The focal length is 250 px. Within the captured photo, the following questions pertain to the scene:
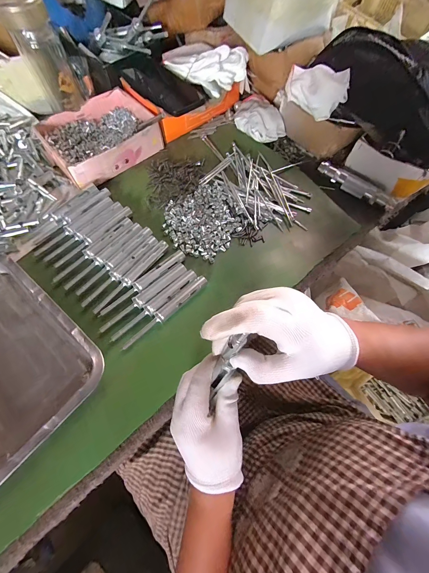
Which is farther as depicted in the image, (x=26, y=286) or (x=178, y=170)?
(x=178, y=170)

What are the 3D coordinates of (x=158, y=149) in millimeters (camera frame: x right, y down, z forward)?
(-105, -256, 466)

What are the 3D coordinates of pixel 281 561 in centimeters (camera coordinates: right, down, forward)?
(5.1, 20.9, 18.9)

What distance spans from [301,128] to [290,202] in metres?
0.16

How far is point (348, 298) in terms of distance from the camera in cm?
46.2

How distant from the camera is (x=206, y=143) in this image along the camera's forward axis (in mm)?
480

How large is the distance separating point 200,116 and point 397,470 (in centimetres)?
56.2

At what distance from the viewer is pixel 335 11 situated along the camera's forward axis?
106.0 cm

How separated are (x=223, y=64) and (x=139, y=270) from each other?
1.287 feet

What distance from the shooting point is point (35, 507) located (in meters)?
0.27

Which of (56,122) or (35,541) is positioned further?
(56,122)

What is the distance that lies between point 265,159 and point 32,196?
0.40 m

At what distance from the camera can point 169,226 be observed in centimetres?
40.8

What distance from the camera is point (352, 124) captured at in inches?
16.15

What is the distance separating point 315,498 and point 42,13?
0.68 metres

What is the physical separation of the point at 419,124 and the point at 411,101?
0.03 m

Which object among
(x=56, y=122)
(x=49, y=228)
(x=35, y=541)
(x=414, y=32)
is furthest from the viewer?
(x=414, y=32)

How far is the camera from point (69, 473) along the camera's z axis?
0.935 feet

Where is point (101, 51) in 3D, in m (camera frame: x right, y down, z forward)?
(-0.211, -0.435, 0.463)

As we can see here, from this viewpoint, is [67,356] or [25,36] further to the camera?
[25,36]

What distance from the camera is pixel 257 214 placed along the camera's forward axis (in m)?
0.41

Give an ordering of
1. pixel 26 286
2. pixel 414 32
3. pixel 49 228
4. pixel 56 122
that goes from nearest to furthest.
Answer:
pixel 26 286, pixel 49 228, pixel 56 122, pixel 414 32

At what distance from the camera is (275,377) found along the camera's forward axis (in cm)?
20.7
